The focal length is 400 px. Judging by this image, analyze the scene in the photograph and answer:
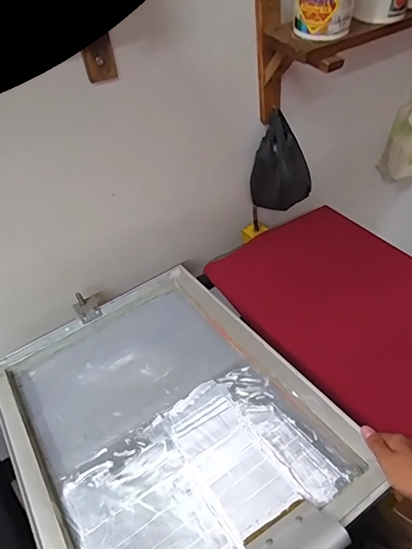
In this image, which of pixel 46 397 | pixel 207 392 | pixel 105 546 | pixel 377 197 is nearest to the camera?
pixel 105 546

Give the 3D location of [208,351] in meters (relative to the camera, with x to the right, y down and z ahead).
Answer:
(0.006, 0.157, 0.791)

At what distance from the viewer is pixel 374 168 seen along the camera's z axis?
4.714 feet

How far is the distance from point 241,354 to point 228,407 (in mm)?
117

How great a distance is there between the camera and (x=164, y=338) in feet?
2.79

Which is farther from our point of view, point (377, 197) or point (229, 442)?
point (377, 197)

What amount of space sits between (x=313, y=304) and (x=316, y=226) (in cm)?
19.9

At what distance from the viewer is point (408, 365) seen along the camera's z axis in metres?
0.83

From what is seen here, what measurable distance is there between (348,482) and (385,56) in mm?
1194

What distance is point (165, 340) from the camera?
0.84 meters

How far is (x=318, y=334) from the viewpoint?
984mm

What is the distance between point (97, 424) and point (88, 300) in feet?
1.08

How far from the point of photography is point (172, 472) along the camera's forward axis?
1.984 feet

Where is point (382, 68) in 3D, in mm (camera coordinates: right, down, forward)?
(532, -602, 1245)

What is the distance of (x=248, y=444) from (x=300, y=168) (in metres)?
0.71

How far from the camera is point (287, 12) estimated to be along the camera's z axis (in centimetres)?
88.5

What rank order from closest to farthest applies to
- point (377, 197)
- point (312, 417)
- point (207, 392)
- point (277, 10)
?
point (312, 417) < point (207, 392) < point (277, 10) < point (377, 197)

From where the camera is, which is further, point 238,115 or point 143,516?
point 238,115

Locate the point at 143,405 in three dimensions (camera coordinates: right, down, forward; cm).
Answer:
(-11.2, 24.1, 72.2)

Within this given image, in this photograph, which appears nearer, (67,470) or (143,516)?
(143,516)

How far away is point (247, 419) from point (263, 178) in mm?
653

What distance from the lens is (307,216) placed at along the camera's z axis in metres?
1.06

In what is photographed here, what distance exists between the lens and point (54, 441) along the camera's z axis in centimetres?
70.3
